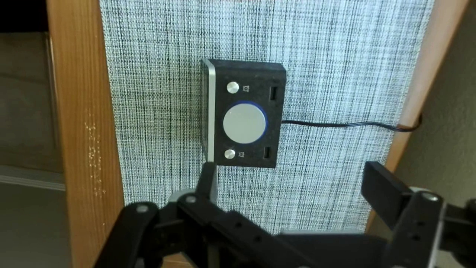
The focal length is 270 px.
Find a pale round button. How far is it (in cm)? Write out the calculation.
Position in the image: (245, 123)
Edge pixels: (222, 123), (266, 123)
Size in the image = 266 - 222 = 44 px
Physical size: about 4.2 cm
Distance from the camera = focal length * physical size / size in the image = 270 * 4.2 / 44 = 25.8 cm
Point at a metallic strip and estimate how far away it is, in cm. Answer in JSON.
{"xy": [211, 108], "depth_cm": 25.4}
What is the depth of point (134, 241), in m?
0.09
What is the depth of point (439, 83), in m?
0.38
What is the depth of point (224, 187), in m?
0.36
